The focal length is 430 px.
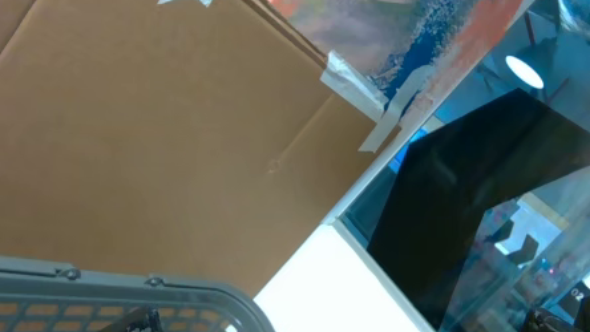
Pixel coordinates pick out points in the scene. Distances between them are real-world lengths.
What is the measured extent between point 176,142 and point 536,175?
1.932 ft

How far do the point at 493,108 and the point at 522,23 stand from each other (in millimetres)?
195

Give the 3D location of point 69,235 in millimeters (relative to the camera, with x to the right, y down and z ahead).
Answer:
(-286, 90, 577)

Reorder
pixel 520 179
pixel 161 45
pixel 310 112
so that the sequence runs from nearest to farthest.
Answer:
pixel 161 45 < pixel 310 112 < pixel 520 179

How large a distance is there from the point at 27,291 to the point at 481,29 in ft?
2.573

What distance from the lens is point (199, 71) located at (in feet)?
1.738

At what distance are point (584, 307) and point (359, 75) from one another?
0.499m

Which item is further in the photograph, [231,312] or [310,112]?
[310,112]

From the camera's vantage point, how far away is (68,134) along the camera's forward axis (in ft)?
1.626

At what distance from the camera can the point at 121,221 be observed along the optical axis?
606 mm

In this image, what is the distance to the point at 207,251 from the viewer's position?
745 mm

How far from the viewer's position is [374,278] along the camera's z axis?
0.796 metres

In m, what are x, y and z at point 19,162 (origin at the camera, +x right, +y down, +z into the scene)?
(-0.291, -0.003, 0.486)

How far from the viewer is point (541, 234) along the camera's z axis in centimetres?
67.6

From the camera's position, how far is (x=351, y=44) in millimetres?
635

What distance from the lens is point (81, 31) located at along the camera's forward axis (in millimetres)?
439

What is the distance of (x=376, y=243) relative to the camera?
0.844 metres

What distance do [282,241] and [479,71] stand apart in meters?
0.518

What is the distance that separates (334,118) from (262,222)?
0.739 feet

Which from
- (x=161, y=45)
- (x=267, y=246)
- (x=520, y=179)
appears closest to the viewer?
(x=161, y=45)

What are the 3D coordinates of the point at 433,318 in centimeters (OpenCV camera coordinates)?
(24.5, 26.9, 73.3)

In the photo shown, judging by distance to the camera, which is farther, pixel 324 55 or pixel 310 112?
pixel 310 112

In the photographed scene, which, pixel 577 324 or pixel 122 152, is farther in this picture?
pixel 577 324
